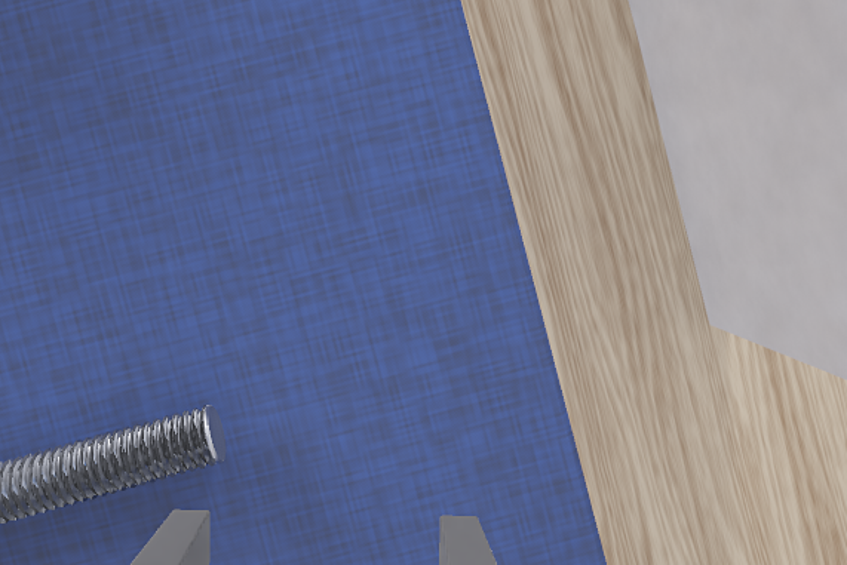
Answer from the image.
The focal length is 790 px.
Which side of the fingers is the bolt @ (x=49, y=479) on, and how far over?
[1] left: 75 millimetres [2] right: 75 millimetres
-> [1] left: 75 millimetres
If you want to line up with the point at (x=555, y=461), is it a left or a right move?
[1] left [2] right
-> [2] right
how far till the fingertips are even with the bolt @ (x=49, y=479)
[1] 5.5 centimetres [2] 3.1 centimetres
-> [1] 5.5 centimetres
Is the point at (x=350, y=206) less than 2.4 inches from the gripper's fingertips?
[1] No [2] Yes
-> [1] No
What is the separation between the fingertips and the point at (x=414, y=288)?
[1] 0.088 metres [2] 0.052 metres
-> [1] 0.088 metres
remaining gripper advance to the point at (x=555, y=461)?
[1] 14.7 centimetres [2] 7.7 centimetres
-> [2] 7.7 centimetres
